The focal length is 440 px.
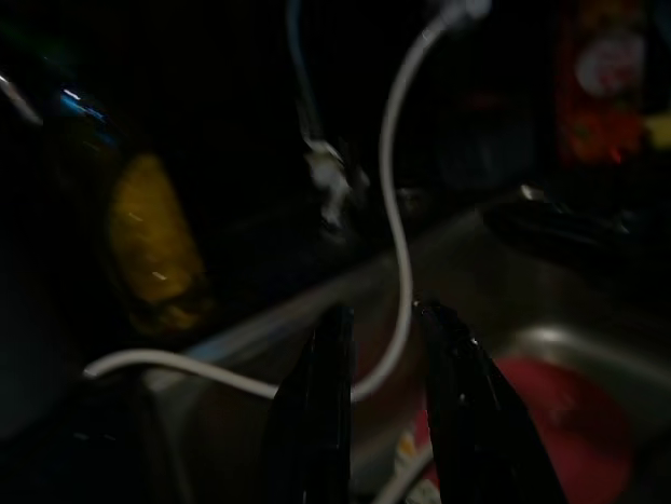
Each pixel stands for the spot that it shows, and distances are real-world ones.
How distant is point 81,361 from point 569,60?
0.583 meters

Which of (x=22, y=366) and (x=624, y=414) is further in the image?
(x=624, y=414)

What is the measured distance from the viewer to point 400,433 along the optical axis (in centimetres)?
49.0

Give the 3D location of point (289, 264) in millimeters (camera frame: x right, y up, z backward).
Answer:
(-48, -14, -472)

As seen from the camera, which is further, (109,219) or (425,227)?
(425,227)

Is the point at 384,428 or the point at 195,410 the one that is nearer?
the point at 195,410

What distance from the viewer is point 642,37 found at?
48.3 centimetres

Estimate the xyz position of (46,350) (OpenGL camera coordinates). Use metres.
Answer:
(-0.216, -0.074, -0.330)

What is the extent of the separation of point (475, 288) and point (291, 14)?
36.3cm

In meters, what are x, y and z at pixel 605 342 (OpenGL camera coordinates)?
(0.324, -0.109, -0.518)

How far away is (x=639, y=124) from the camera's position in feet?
1.685

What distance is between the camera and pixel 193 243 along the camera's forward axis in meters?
0.415

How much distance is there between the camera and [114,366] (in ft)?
1.186

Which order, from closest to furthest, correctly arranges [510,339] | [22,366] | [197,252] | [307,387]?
1. [307,387]
2. [22,366]
3. [197,252]
4. [510,339]

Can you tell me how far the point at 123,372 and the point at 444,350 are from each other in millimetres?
347

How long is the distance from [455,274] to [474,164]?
0.146m

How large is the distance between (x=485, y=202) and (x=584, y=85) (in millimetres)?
168

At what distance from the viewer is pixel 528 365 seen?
51.6cm

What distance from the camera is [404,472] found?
44.1 cm

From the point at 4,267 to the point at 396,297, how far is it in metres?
0.343

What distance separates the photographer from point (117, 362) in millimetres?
360

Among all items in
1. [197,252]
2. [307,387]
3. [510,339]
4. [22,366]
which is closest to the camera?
[307,387]

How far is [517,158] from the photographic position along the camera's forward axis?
578 mm
